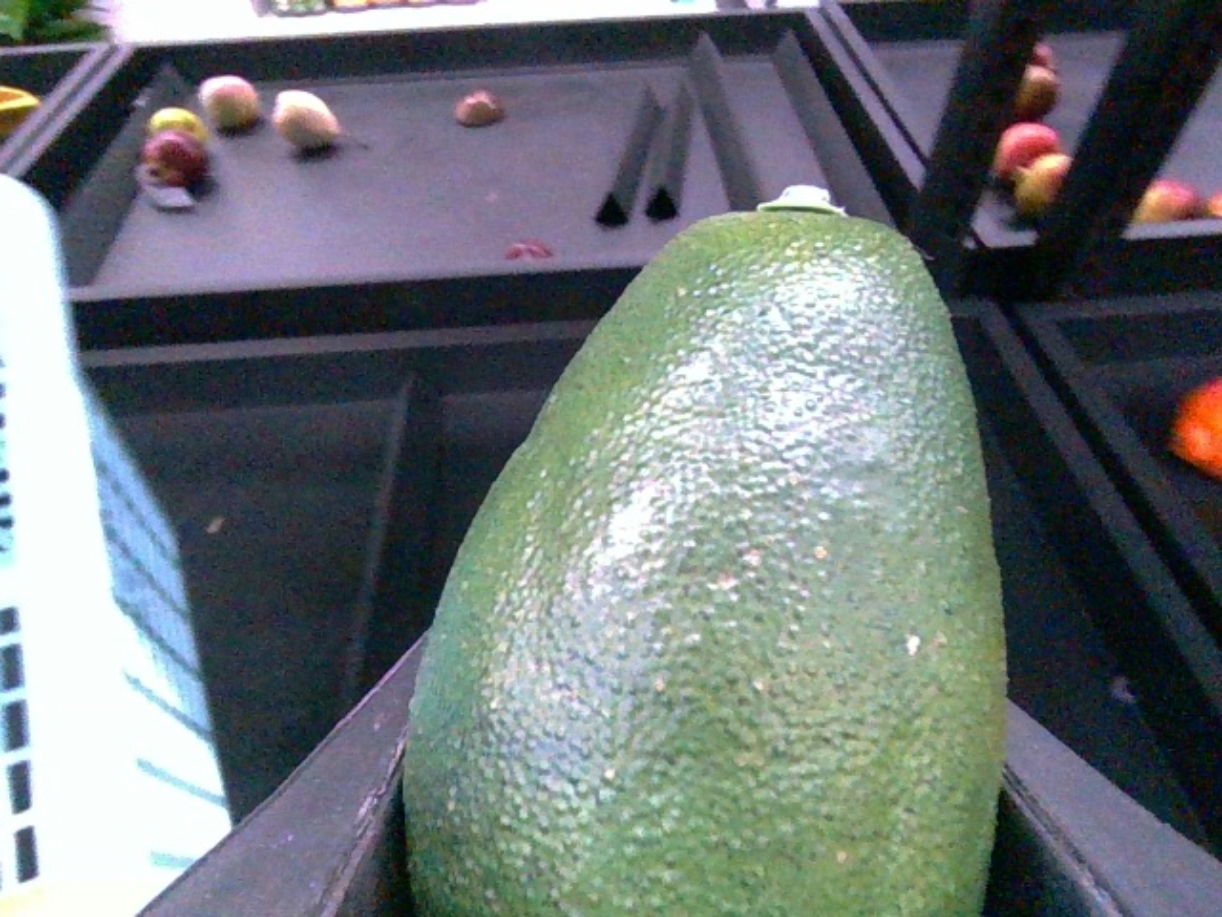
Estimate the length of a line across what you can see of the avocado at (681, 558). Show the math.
True size ≈ 5.0 cm
Edge pixels: (457, 558), (995, 558)
Size in the image = 995 - 457 = 538 px
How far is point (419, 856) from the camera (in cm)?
6.3
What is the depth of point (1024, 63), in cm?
62.9
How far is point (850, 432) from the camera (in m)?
0.065
